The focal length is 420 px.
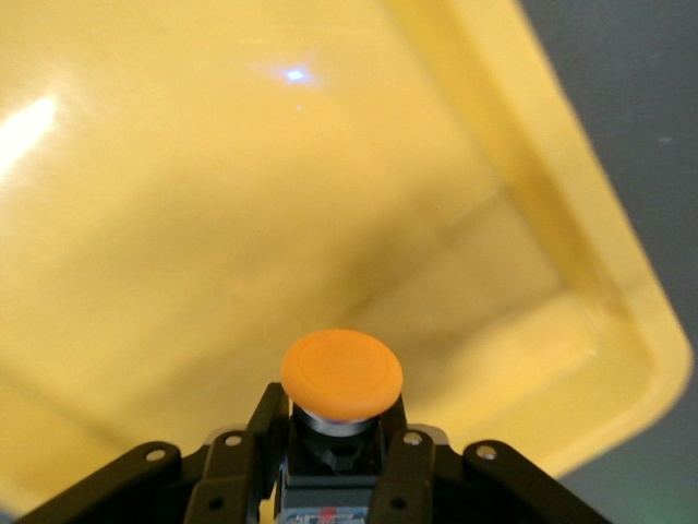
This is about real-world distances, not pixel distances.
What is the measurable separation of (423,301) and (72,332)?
0.152m

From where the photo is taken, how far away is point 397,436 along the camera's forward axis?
0.118 metres

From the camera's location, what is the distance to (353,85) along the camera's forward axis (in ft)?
0.486

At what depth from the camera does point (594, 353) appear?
0.669ft

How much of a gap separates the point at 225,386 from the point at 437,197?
130 mm

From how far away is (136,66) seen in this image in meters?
0.140

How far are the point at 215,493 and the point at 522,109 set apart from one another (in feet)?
0.446

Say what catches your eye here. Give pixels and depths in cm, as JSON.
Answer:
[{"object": "orange-yellow capped button", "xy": [341, 378], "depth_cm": 13.3}]

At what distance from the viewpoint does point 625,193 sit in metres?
0.175

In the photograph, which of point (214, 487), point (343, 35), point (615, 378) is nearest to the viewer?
point (214, 487)

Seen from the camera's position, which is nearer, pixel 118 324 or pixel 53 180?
pixel 53 180

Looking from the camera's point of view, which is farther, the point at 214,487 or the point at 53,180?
the point at 53,180

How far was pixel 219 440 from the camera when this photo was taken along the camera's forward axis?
4.64 inches

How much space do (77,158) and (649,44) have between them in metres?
0.209

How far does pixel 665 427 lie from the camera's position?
0.236 meters

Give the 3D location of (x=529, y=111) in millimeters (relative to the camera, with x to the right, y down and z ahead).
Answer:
(56, -48, 133)

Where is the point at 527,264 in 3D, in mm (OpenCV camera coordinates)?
(77, 0, 184)

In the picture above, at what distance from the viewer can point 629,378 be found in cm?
19.1
